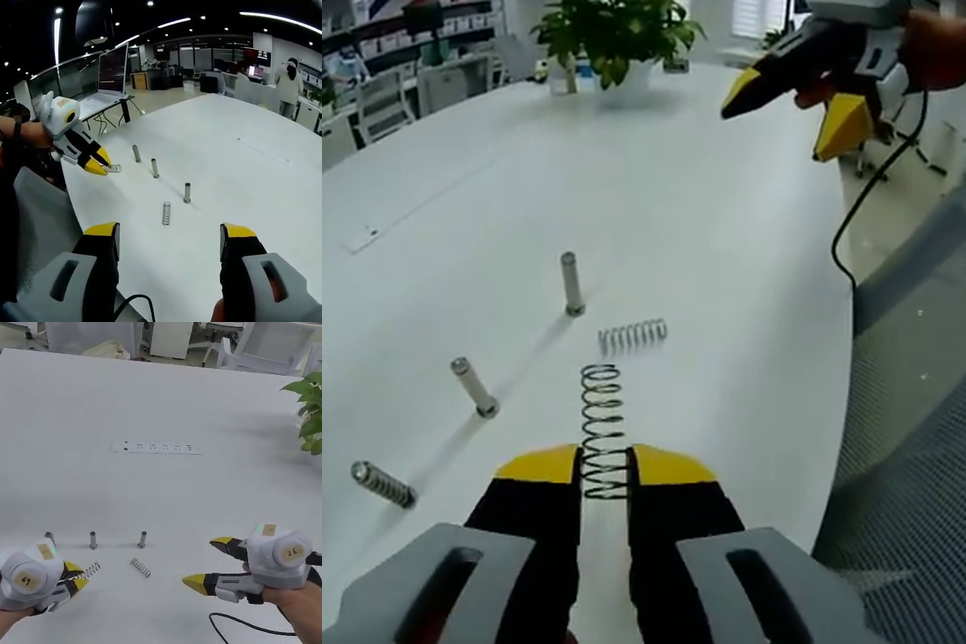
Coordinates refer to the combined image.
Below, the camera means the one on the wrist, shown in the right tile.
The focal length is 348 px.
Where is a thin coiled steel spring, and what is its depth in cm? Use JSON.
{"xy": [601, 427], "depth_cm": 21.9}
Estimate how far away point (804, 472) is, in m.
0.182
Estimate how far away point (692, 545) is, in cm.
5.3
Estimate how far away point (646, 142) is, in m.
0.587
